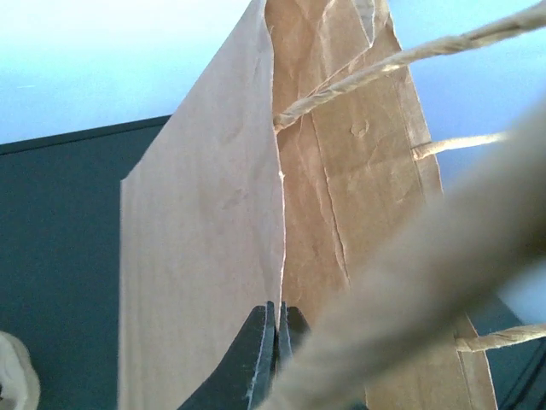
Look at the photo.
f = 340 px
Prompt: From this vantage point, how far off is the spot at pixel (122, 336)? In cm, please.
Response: ~39.1 centimetres

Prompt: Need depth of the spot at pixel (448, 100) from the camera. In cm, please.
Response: ~66.0 centimetres

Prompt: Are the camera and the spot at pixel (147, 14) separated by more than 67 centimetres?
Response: no

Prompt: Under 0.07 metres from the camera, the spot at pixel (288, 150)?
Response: no

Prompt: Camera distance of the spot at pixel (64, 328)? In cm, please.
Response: ~39.2 centimetres

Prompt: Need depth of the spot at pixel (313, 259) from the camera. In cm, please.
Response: ~12.7 centimetres

